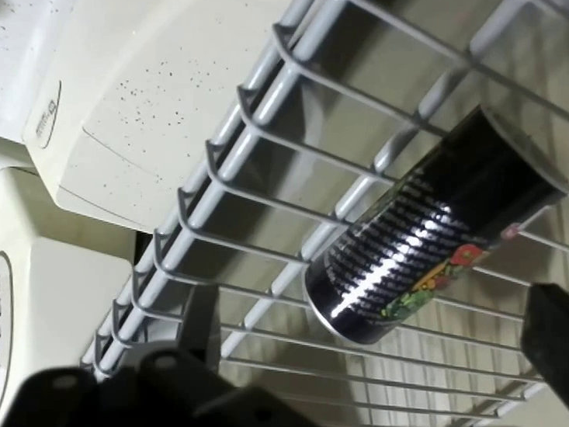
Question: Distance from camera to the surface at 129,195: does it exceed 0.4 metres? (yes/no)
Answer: Yes.

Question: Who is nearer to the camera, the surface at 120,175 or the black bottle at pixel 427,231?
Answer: black bottle at pixel 427,231

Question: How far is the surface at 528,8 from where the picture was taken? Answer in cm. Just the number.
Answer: 18.0

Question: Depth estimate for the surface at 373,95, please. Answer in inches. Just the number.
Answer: 7.5

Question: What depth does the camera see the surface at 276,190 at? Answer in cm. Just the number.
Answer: 21.1

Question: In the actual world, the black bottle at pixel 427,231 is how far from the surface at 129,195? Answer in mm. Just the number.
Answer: 359

